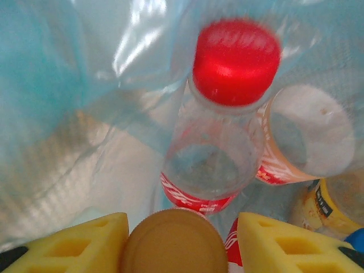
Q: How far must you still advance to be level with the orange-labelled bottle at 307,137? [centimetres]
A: 4.9 centimetres
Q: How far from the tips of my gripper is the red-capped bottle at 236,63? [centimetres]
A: 6.6 centimetres
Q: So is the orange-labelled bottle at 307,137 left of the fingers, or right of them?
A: right
